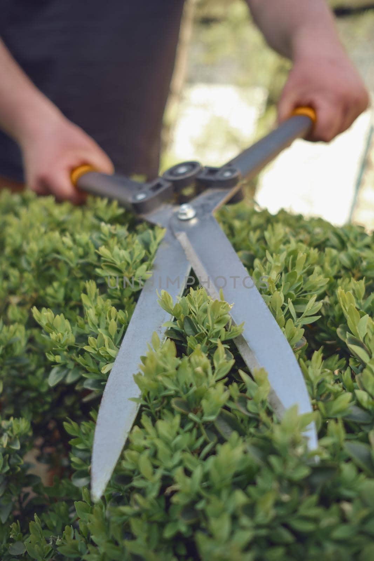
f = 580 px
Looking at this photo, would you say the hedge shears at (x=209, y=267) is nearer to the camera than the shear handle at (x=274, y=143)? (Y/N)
Y

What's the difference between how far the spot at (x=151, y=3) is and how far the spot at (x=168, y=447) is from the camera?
451 mm

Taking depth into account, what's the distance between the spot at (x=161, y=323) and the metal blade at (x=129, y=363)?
41 mm

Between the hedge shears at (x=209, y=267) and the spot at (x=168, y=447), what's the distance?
160 mm

